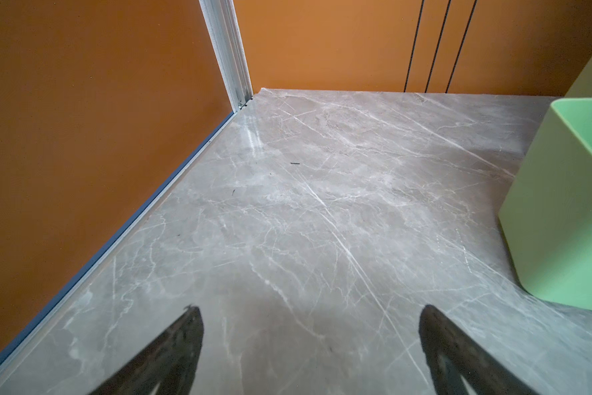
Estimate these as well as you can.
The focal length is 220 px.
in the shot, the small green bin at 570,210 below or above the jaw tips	above
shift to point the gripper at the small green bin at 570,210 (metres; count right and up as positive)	[+0.140, +0.024]
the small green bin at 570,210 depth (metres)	0.122
